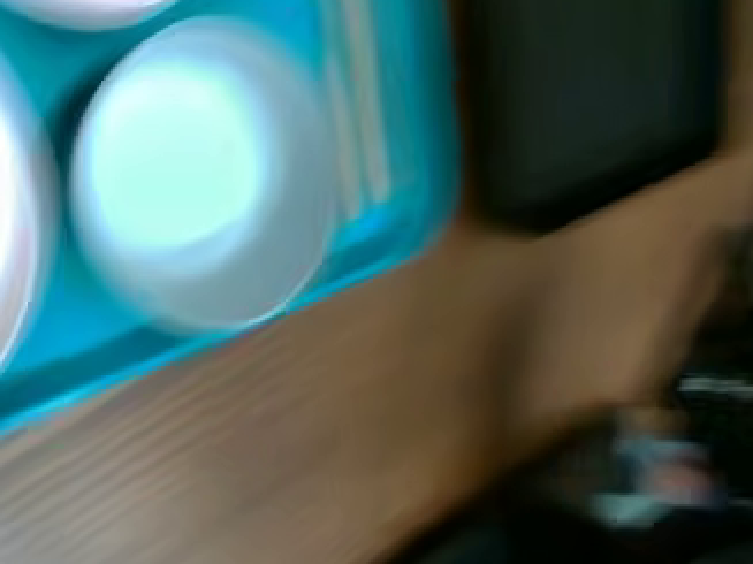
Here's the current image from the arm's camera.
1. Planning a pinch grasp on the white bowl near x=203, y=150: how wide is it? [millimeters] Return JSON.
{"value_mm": 118}
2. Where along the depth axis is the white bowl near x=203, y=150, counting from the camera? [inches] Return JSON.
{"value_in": 12.7}
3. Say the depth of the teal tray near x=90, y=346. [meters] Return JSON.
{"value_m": 0.315}
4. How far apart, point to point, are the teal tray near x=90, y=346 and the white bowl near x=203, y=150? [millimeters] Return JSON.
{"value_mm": 97}
